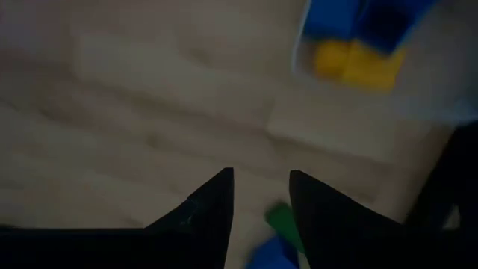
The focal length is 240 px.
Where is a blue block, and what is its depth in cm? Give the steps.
Location: (274, 256)
Edges: (254, 252), (296, 252)
Apparent size = 296 - 254 = 42 px
Actual size ~ 4.6 cm
Distance from the camera = focal length * actual size / apparent size = 240 * 4.6 / 42 = 26.3 cm
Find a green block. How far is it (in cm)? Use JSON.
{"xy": [279, 216], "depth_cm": 24.9}
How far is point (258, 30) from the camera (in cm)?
20.5
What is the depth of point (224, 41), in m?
0.210
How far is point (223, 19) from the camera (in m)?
0.205
